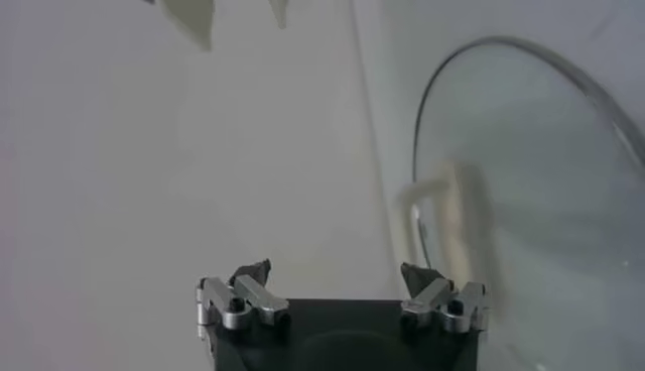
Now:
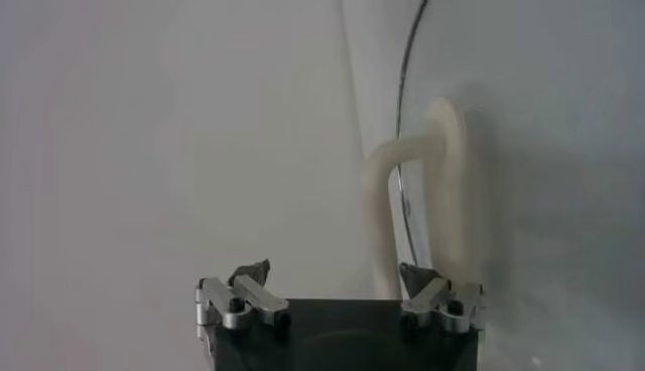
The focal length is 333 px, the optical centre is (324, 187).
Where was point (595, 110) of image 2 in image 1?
[534, 166]
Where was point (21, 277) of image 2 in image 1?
[92, 293]
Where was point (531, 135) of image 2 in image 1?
[504, 178]
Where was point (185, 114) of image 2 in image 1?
[233, 153]
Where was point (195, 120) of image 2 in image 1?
[241, 158]
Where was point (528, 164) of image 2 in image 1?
[504, 197]
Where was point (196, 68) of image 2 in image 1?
[242, 115]
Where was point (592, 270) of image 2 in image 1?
[543, 263]
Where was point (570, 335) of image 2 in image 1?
[537, 309]
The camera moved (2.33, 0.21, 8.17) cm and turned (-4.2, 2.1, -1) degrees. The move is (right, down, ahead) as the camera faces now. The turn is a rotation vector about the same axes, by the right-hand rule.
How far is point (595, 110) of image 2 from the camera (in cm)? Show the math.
Match in image 1: (534, 166)
Lens distortion: small
Without the rotation = (534, 166) rotated by (4.2, -2.1, 1) degrees = (519, 146)
Disparity in x = 519 - 595 = -76 px
Pixels from centre = 519 - 324 = 195 px
Depth = (focal length × move right - pixels from centre × move ahead) / disparity = (333 × 2.33 - 195 × 8.17) / (-76) = (775.89 - 1593.15) / (-76) = -817.26 / (-76) = 10.8 cm
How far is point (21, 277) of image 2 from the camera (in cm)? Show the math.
Match in image 1: (92, 293)
Lens distortion: small
Without the rotation = (92, 293) rotated by (4.2, -2.1, 1) degrees = (77, 265)
Disparity in x = 77 - 21 = 56 px
Pixels from centre = 77 - 324 = -247 px
Depth = (focal length × move right - pixels from centre × move ahead) / disparity = (333 × 2.33 - (-247) × 8.17) / 56 = (775.89 - (-2017.99)) / 56 = 2793.88 / 56 = 49.9 cm
